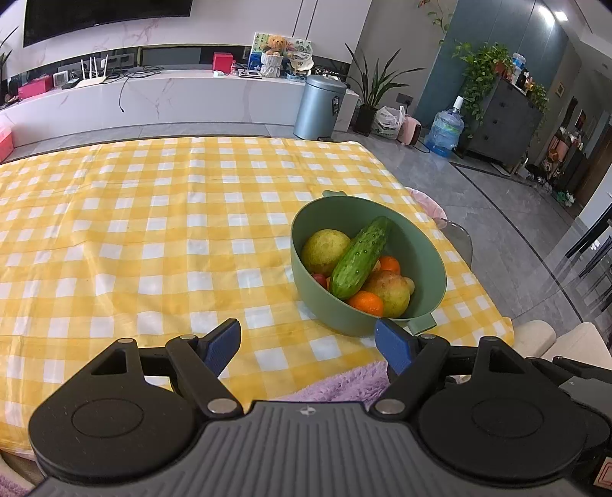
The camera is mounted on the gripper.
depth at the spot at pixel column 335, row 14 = 1.43m
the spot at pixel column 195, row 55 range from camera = 1.43m
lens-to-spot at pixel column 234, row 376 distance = 0.23m
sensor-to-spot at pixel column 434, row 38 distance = 1.68m
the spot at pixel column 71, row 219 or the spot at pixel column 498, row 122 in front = The spot at pixel column 71, row 219
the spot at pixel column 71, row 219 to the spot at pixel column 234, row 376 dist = 0.32m
